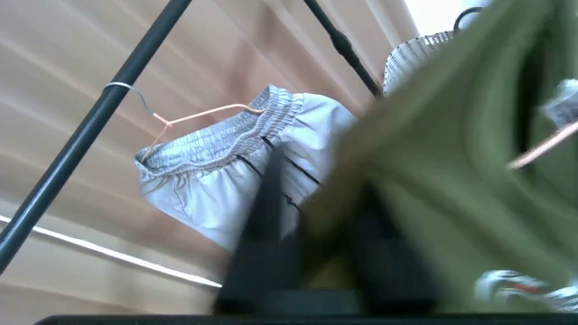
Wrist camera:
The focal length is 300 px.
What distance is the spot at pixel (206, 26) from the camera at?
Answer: 62.7 centimetres
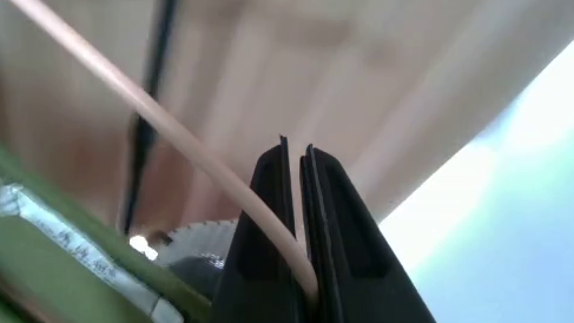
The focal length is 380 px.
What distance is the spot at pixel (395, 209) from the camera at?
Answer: 101.6 centimetres
